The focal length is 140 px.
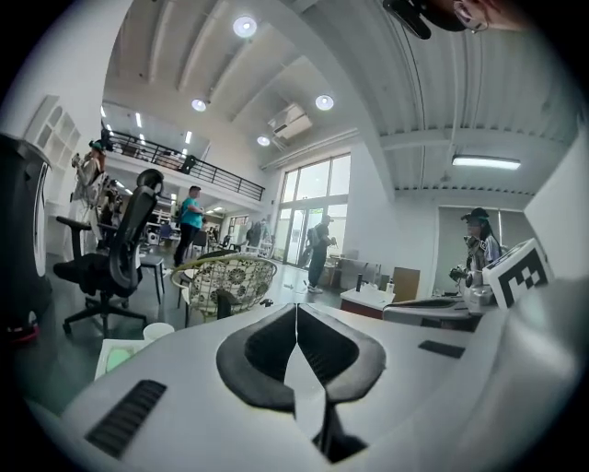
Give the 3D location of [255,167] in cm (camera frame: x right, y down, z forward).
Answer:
(-183.1, -312.0, 588.2)

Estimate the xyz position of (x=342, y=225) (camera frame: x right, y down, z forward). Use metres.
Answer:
(1.448, -0.297, 4.090)

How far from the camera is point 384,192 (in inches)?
124.80

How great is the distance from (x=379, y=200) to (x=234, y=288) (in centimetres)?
381.3

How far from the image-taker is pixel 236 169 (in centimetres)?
528.6

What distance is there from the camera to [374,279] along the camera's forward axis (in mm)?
2789

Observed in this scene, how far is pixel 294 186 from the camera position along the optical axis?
18.592 feet

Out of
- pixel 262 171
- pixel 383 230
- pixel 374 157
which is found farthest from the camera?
pixel 262 171

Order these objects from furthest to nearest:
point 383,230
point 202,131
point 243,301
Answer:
point 202,131 > point 383,230 > point 243,301

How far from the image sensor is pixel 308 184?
207.90 inches

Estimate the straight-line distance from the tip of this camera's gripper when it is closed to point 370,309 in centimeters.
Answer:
112.1

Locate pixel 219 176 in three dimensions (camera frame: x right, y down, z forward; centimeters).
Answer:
(-299.6, -232.1, 486.1)

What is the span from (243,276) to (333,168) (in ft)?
16.884

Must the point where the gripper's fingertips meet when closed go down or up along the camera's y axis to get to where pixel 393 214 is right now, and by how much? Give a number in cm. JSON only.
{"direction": "up", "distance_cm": 56.5}

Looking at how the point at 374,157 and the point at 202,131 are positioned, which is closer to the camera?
the point at 374,157

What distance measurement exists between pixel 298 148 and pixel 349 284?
16.346ft

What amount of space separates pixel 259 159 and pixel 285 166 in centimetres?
134.7

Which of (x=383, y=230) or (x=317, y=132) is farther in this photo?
(x=317, y=132)

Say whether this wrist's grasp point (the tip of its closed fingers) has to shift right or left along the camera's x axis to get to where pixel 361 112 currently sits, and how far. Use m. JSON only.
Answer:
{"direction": "right", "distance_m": 0.711}

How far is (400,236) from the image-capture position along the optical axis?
110.99 inches

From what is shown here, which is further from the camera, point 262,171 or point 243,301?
point 262,171

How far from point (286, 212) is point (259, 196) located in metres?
1.708

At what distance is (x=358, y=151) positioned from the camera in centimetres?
376.3

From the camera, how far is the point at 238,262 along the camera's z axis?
1.621 ft

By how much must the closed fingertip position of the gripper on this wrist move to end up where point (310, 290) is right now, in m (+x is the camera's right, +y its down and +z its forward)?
(0.301, 1.070, 2.564)

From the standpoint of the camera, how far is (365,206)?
345.2 centimetres

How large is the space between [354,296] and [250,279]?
93.4 centimetres
